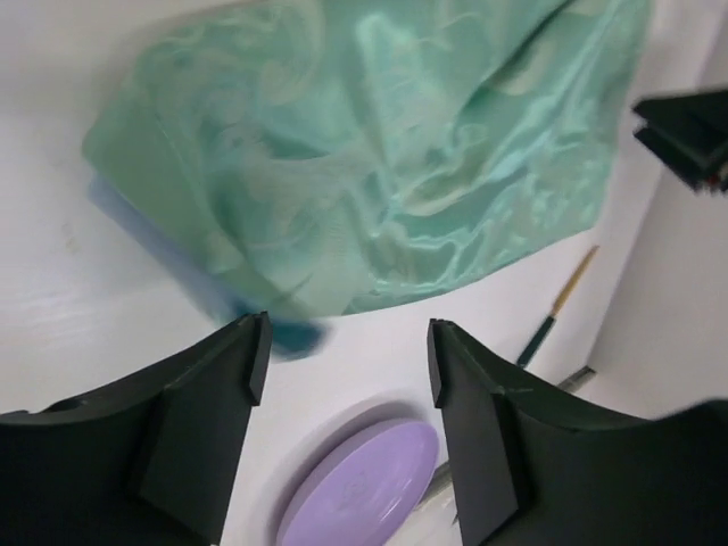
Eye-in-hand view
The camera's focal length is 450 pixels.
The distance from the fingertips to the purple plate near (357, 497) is 37.7 cm.
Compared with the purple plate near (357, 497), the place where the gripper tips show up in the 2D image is higher.
